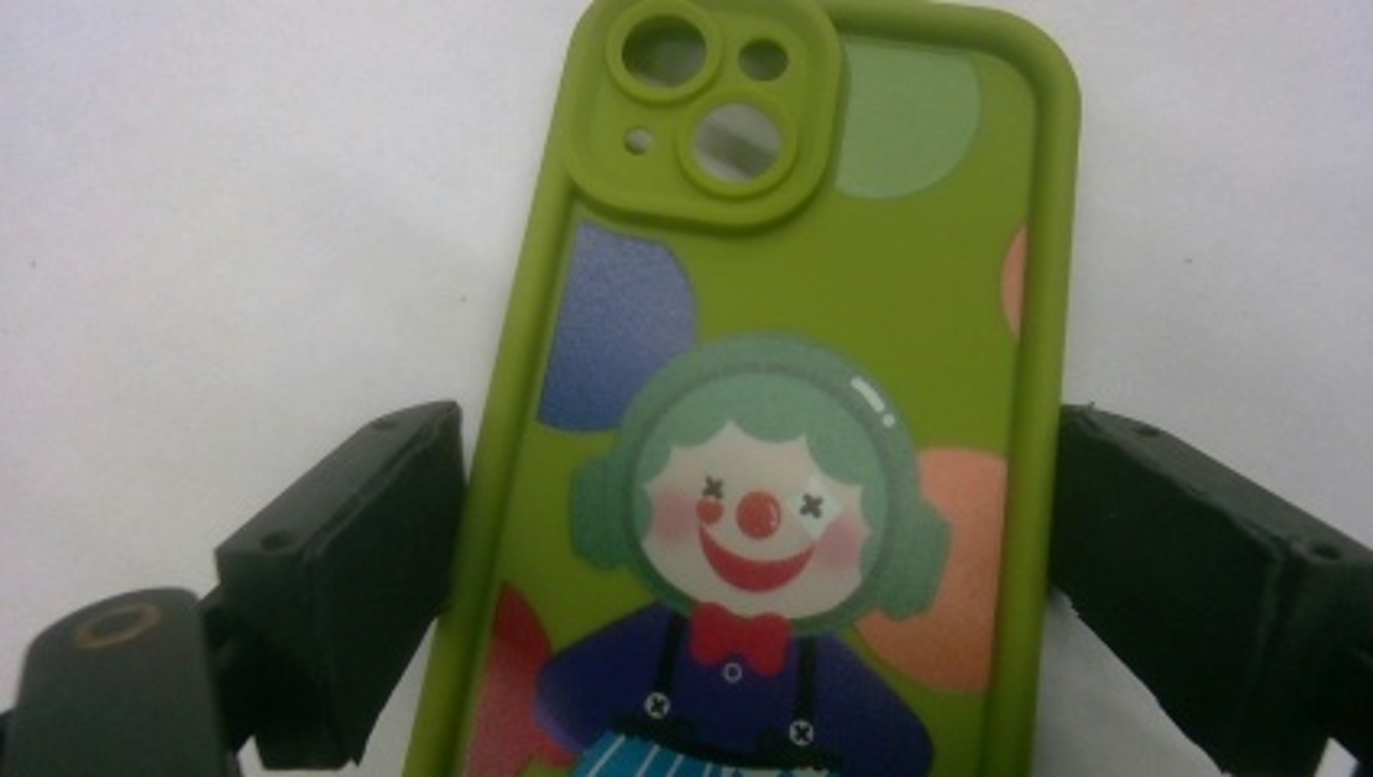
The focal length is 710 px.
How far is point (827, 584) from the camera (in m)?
0.090
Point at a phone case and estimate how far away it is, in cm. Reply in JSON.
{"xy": [749, 584], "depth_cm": 9.1}
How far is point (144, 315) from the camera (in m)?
0.112
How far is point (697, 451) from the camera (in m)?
0.095
